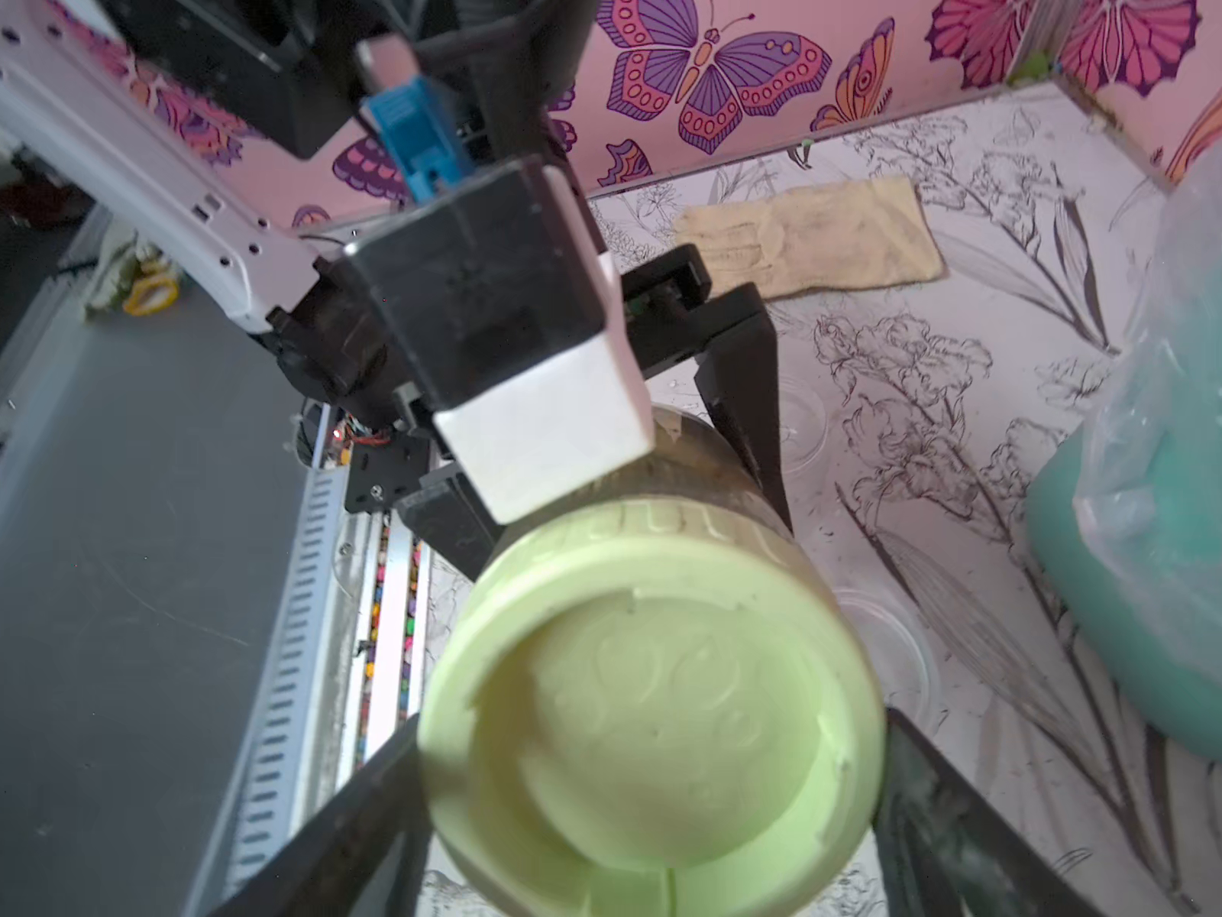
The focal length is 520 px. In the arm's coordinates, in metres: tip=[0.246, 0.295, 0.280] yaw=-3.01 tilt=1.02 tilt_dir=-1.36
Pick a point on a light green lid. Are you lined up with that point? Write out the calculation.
Light green lid: at (651, 724)
Where the gripper would land if lowered straight down: (654, 743)
Gap right in the image ≈ 0.000 m
Gap up in the image ≈ 0.002 m
Image right, in the arm's axes = (cos(yaw), sin(yaw)) = (cos(-3.01), sin(-3.01)) = (-0.991, -0.131)
Image up, in the arm's axes = (-sin(yaw), cos(yaw)) = (0.131, -0.991)
Move = gap right × image right + gap up × image up = 0.000 × (-0.991, -0.131) + 0.002 × (0.131, -0.991) = (0.000, -0.002) m
New position = tip + move = (0.246, 0.295) + (0.000, -0.002) = (0.246, 0.293) m
Length of the move = √(0.000² + (-0.002)²) = 0.002 m
Lined up (within 0.02 m)? 0.002 < 0.02, so yes
